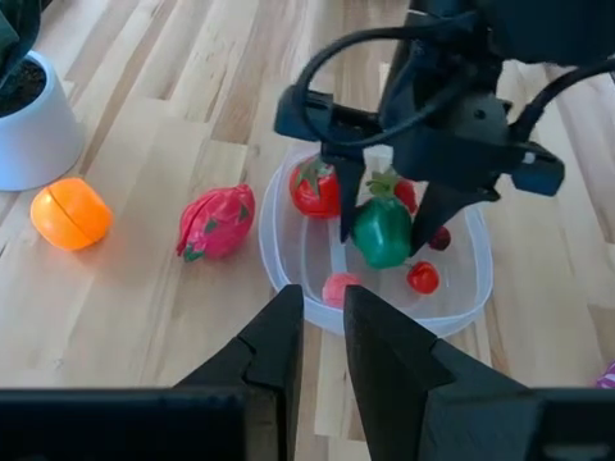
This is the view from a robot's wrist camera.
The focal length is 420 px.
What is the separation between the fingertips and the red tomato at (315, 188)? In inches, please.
about 8.9 inches
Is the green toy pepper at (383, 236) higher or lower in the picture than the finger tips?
higher
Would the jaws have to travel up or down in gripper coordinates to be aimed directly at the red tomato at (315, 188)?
down
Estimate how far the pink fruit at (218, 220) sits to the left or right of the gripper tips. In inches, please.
left 2.6 inches
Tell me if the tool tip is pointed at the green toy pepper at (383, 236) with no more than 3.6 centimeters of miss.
no
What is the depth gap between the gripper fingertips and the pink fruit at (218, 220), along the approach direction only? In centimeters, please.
about 20.0 centimeters
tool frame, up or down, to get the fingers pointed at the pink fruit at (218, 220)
down
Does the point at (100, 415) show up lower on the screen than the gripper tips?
yes
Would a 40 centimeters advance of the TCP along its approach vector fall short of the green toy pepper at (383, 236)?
no
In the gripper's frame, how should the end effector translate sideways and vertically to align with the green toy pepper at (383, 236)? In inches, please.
right 2.1 inches and down 1.8 inches
